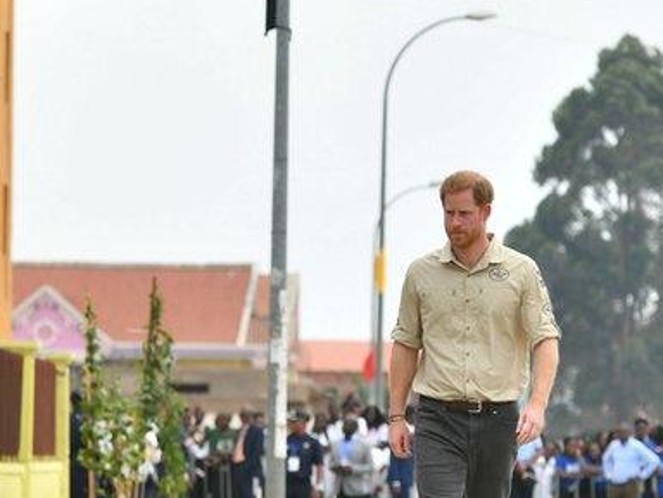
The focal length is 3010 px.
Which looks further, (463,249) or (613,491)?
(613,491)

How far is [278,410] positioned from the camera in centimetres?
3085

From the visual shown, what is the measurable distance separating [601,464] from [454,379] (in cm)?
2675

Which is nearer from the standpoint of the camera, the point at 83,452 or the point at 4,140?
the point at 83,452

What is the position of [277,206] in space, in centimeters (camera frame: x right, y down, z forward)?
(-56, -44, 3119)

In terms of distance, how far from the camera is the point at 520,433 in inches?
495

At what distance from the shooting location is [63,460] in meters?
36.3

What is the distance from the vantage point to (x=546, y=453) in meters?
40.7

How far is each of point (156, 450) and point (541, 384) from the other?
16.7 metres

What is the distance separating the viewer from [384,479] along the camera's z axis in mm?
44421

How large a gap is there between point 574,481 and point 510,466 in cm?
2634

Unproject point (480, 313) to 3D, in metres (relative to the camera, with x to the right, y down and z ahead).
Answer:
(0.62, 0.27, 12.60)

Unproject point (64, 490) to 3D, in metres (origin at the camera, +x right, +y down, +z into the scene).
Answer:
(-3.17, 2.87, 35.76)

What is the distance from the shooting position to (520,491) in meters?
35.1

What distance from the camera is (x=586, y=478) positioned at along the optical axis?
39.1m

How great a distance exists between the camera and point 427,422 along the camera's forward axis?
12671 mm

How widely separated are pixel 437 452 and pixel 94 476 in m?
14.8

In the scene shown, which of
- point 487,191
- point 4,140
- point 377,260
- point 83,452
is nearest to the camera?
point 487,191

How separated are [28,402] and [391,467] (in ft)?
14.0

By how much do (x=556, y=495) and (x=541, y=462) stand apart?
3.12ft

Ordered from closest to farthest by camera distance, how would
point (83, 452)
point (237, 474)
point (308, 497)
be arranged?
point (83, 452) → point (308, 497) → point (237, 474)

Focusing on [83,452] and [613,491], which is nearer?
[83,452]

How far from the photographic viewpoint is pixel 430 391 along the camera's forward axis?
41.3 feet
